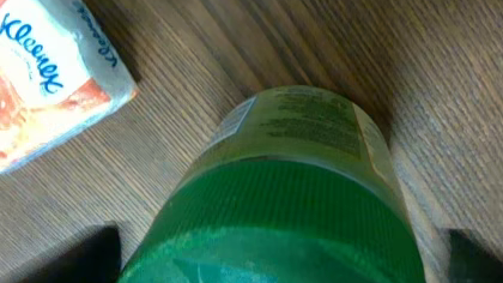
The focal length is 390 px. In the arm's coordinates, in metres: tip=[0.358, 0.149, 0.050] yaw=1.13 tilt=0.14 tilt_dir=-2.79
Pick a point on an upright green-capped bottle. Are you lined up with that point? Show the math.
Upright green-capped bottle: pixel (278, 192)
Going straight down, the gripper lands at: (290, 147)
Error right in the picture ≈ 0.002 m
Error up in the picture ≈ 0.024 m (as if seen from straight overhead; perspective puts the point's pixel below the landing spot)
Picture right, in the arm's axes = (cos(yaw), sin(yaw)) = (cos(1.13), sin(1.13)) = (0.427, 0.904)
Picture up, in the arm's axes = (-sin(yaw), cos(yaw)) = (-0.904, 0.427)
Move = error right · picture right + error up · picture up = 0.002 · (0.427, 0.904) + 0.024 · (-0.904, 0.427) = (-0.021, 0.012) m
Target = tip + move = (0.358, 0.149) + (-0.021, 0.012) = (0.337, 0.161) m
Length of the move = √((-0.021)² + 0.012²) = 0.024 m
Lined up (within 0.02 m)? 0.024 ≥ 0.02, so no
